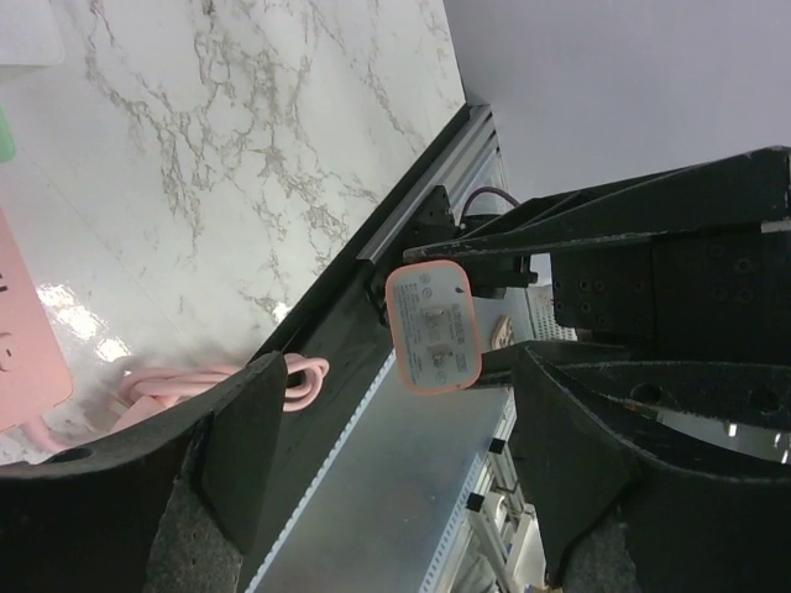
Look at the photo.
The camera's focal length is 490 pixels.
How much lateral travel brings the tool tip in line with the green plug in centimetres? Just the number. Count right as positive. -15.5
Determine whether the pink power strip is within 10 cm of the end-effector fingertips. no
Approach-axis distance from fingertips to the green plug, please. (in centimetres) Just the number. 8.8
